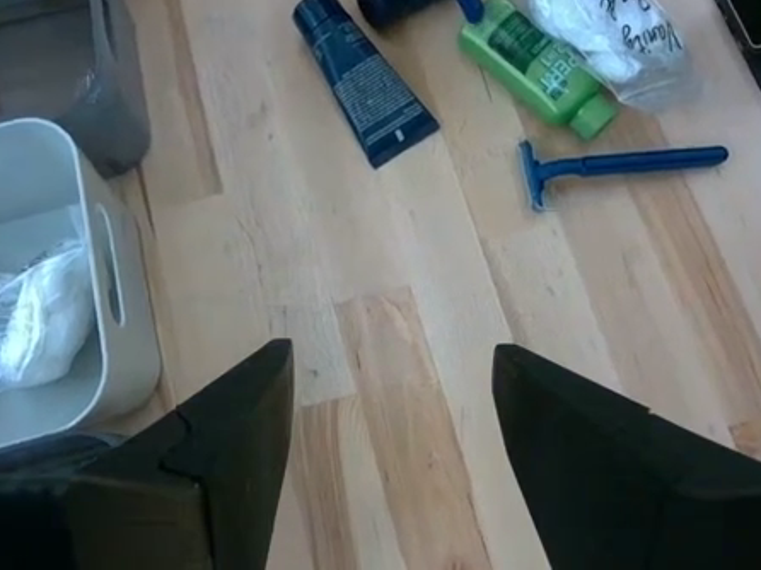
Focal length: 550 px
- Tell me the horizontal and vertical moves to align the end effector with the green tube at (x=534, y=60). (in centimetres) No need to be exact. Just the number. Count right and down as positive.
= [9, -6]
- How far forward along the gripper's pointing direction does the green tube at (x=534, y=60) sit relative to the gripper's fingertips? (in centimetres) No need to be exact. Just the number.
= 23
